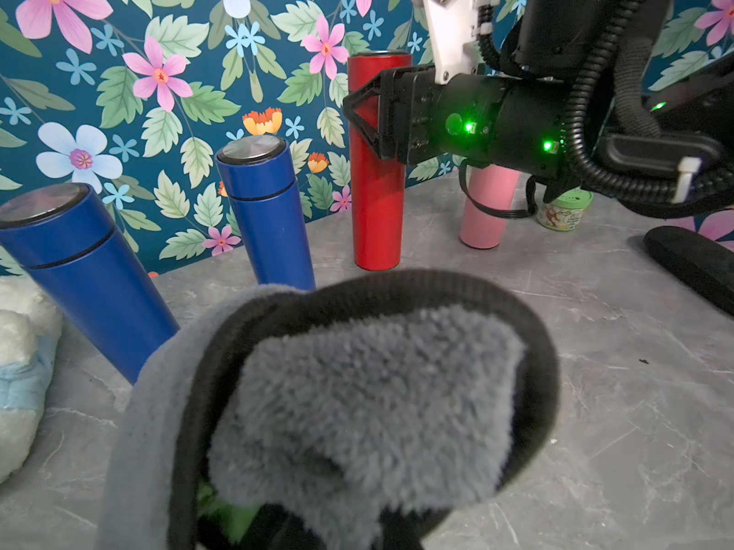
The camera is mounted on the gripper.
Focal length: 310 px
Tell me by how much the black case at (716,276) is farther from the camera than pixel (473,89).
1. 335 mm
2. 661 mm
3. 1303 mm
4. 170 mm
4

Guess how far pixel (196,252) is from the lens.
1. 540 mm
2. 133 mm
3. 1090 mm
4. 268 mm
1

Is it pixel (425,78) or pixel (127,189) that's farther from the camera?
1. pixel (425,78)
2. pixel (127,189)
2

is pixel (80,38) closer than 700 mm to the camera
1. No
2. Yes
2

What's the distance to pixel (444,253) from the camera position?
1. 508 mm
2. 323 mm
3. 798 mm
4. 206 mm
1

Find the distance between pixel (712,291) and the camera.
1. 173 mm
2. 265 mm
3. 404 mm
3

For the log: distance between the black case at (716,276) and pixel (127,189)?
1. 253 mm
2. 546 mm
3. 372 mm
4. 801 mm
4

